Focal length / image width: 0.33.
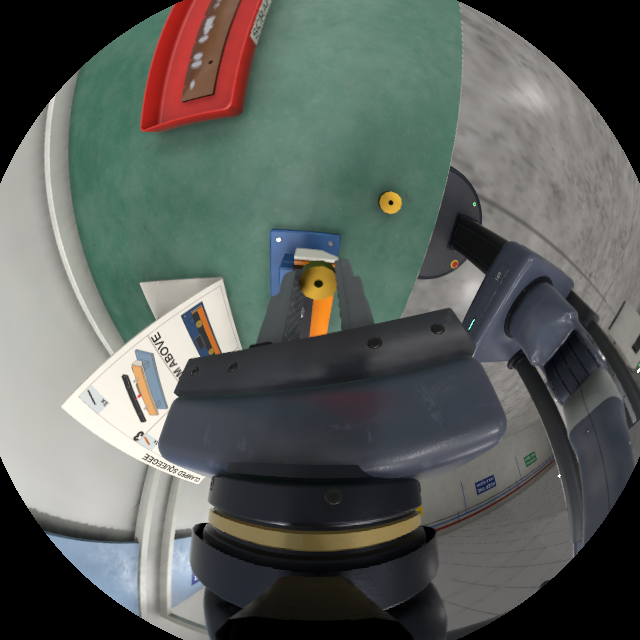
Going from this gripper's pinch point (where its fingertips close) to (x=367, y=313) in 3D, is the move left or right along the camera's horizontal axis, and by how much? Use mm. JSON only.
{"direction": "right", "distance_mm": 22}

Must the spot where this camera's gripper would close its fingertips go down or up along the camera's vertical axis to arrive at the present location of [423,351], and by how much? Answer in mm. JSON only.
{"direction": "down", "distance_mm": 41}

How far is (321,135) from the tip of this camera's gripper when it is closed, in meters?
0.177

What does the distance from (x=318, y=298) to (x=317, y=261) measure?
0.090 feet

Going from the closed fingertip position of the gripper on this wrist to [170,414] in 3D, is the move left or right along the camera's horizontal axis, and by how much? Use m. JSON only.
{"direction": "left", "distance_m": 0.054}

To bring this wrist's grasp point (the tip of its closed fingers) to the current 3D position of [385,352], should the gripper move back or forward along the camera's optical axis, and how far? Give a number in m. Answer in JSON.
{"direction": "back", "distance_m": 0.095}

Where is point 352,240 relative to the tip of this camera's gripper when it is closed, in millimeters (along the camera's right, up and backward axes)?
(44, 72, -106)

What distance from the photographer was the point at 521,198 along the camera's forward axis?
2.493 ft

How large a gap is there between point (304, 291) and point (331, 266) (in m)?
0.026

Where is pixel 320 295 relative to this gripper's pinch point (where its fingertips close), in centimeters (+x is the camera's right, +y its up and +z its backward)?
(0.1, -1.4, 0.1)

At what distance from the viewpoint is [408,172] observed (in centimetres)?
19.5

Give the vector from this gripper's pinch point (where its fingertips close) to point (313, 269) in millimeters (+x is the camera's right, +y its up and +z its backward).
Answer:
(-3, 2, 15)

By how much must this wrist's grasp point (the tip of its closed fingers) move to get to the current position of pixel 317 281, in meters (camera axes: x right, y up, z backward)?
(-0.001, -0.003, -0.001)

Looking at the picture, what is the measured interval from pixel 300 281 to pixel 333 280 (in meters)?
0.023

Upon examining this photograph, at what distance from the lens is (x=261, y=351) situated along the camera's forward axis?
0.239 ft

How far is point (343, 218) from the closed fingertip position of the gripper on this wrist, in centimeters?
13.2

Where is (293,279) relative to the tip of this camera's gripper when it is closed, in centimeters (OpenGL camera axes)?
(-1.7, -0.5, 1.4)

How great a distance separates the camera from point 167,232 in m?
0.238

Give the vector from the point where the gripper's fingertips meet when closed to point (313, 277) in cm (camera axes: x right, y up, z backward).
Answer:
(-0.3, -0.3, 1.1)

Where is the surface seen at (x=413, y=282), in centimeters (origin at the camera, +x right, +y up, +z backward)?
(14.3, 5.8, -29.6)
